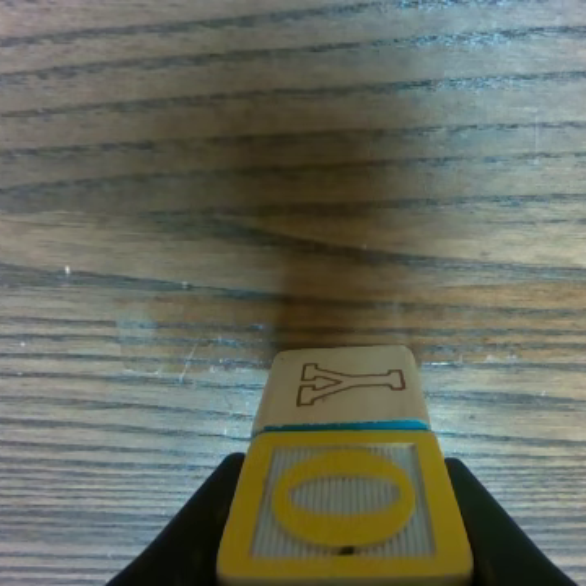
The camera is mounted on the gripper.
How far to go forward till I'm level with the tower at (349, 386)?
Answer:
About 1.2 centimetres, forward only.
